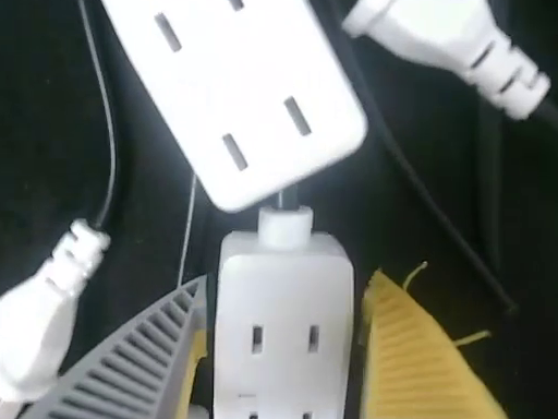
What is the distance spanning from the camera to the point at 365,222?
10.4cm

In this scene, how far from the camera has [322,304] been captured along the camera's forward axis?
92 mm

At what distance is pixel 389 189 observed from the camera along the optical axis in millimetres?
102

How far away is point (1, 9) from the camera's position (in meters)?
0.09

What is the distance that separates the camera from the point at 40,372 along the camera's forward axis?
0.10 m

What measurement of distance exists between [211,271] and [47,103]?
0.05 m

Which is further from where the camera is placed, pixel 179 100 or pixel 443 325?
pixel 443 325

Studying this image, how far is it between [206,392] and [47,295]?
0.05 m

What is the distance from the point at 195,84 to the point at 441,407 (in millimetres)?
66

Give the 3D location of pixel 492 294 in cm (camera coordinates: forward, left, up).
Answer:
(11.4, -4.8, -1.9)

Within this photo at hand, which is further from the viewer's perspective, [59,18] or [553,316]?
[553,316]

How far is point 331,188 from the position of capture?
101 mm

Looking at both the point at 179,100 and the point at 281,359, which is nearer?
the point at 179,100

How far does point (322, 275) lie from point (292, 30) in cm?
4.3

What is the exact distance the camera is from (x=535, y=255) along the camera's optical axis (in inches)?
4.39

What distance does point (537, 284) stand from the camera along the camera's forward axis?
11.3cm

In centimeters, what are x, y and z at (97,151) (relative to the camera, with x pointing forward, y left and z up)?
(9.5, 3.5, 1.1)

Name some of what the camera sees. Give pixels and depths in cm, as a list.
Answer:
- large socket block (226, 74): 7.0 cm
- small socket block (282, 343): 9.4 cm
